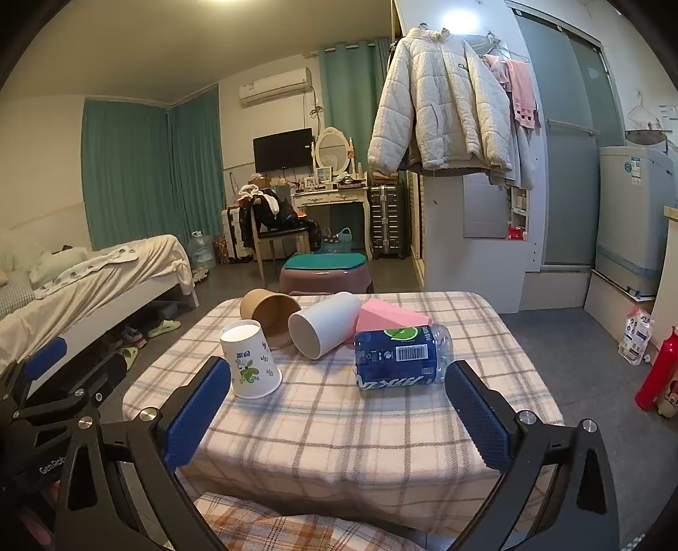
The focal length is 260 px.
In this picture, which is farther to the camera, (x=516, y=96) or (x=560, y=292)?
(x=560, y=292)

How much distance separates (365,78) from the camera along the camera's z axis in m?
2.17

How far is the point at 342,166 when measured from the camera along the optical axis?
256.0 cm

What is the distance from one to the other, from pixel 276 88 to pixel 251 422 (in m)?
3.21

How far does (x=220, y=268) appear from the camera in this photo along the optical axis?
9.077 feet

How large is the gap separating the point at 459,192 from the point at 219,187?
301.6cm

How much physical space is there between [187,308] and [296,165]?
1901mm

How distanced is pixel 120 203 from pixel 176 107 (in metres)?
1.79

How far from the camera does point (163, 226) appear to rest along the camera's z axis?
3045 millimetres

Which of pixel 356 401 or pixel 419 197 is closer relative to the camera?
pixel 356 401

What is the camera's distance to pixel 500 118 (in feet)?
2.53

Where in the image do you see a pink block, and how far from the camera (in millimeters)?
[392,318], 344 millimeters

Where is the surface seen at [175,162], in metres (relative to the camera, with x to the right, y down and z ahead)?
(-2.437, -1.831, 3.036)

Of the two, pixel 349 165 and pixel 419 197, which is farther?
pixel 349 165

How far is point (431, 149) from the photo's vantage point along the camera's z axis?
895 mm

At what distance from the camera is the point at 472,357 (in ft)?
1.04

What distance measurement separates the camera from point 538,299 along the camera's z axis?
1260 millimetres

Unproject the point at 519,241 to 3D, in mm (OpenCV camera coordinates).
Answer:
(968, -229, 1143)

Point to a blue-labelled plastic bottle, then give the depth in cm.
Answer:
[401,354], 26.4 cm
